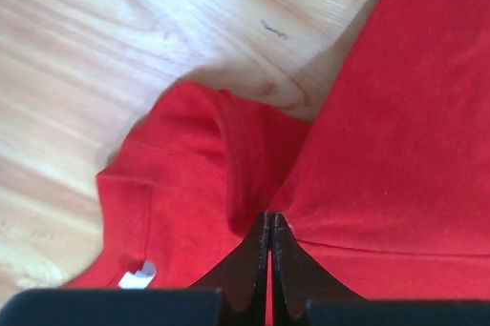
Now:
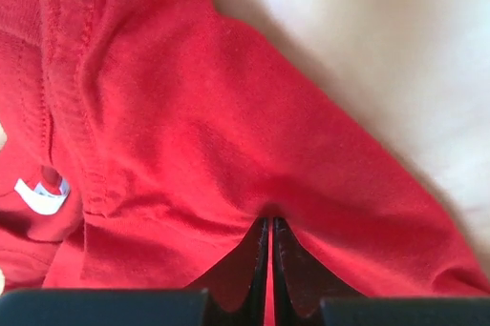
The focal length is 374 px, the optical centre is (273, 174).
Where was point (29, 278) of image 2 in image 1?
out of view
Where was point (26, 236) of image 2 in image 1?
hidden
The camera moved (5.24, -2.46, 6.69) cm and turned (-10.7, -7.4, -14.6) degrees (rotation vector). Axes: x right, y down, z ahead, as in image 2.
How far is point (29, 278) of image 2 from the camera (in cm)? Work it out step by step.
Same point in image 1: out of view, so can't triangulate
Estimated depth ≈ 24.1 cm
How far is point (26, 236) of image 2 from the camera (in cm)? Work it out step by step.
Same point in image 1: hidden, so can't triangulate
Estimated depth ≈ 20.3 cm
